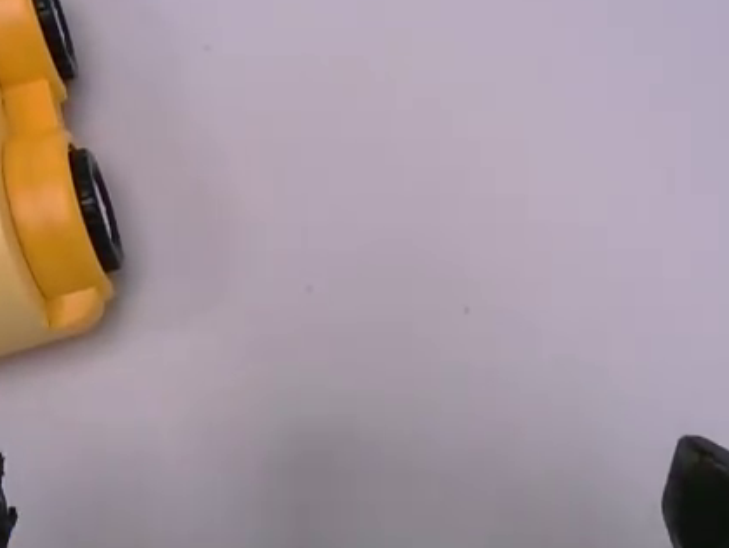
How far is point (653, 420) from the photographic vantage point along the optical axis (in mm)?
160

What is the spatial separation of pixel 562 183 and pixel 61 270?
0.118 metres

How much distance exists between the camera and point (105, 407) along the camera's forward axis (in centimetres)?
14.3

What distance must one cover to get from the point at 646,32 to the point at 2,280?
17.3 cm

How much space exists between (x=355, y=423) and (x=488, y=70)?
96 millimetres

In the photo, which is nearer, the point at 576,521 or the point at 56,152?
the point at 56,152

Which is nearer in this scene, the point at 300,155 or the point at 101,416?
the point at 101,416

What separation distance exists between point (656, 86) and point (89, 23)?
0.150 meters

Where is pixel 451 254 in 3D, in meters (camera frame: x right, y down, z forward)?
(0.020, -0.005, 0.163)

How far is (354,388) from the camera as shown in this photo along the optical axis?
0.152 m

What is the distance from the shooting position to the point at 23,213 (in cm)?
11.6

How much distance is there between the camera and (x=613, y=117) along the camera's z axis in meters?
0.179

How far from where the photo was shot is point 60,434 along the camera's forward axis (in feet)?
0.460

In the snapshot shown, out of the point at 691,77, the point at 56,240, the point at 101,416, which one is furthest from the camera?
the point at 691,77

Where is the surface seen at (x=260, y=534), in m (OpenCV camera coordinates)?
(-0.021, 0.053, 0.141)

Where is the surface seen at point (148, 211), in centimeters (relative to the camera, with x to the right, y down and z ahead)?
(-5.0, -1.5, 15.5)

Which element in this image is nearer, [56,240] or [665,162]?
[56,240]

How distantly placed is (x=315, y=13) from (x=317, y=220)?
5.8 cm

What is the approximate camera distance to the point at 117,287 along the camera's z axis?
0.150 metres

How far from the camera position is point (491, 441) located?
0.153 m

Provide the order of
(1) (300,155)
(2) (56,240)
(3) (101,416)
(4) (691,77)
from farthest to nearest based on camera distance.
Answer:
(4) (691,77) > (1) (300,155) > (3) (101,416) > (2) (56,240)

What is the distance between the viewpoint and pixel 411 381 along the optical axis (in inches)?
6.06
